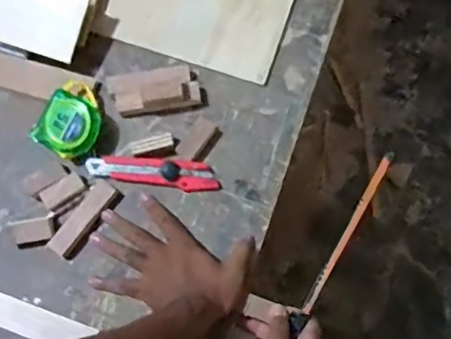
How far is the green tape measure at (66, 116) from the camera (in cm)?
61.0
